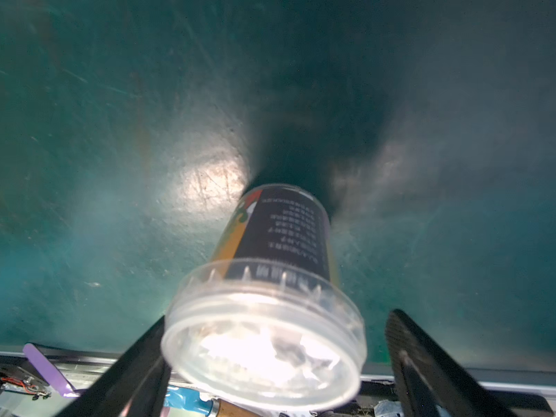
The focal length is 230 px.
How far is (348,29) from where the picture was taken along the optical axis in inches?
3.08

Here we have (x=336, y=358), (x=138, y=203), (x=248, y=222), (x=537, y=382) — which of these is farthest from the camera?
(x=537, y=382)

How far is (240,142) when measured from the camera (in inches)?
4.17

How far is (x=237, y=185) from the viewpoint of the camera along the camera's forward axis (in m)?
0.12

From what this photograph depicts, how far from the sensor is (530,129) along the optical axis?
90 millimetres

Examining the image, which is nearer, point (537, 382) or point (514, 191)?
point (514, 191)

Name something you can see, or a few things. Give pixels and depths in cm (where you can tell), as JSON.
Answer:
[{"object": "dark label", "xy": [291, 230], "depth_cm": 8.3}, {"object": "small seed cup", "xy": [263, 325]}]

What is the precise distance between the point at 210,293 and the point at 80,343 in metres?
0.33

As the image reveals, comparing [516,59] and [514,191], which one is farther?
[514,191]

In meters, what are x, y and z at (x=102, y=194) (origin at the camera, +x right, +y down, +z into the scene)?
(-0.105, -0.008, 0.135)

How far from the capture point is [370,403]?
23.5 cm

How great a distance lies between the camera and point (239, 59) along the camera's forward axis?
0.09 metres

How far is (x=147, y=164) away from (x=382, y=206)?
0.12m

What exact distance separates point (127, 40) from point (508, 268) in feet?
0.68

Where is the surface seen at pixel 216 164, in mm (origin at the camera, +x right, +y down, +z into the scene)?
(-31, -21, 114)

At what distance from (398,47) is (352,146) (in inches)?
1.39

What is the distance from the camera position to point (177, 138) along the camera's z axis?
0.356 ft

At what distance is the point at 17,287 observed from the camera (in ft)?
0.71
